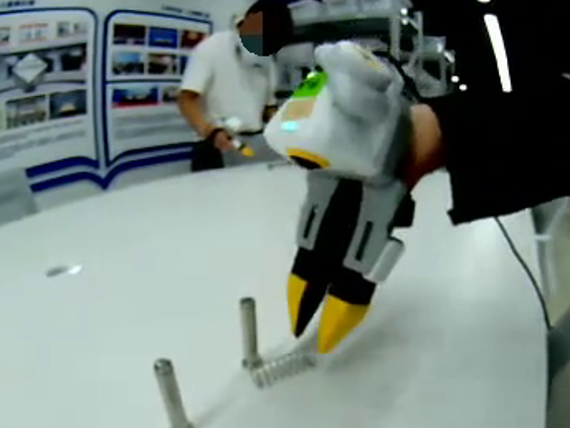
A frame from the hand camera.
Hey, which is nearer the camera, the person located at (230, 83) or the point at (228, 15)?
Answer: The person located at (230, 83) is closer.
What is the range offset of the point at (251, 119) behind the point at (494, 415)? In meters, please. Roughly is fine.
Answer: 1.4 metres, approximately.
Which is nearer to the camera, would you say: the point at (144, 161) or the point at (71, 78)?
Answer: The point at (71, 78) is nearer the lens.
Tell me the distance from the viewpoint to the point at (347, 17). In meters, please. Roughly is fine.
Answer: Close to 2.3 metres.
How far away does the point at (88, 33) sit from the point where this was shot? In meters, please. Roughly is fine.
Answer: It's about 1.8 metres away.
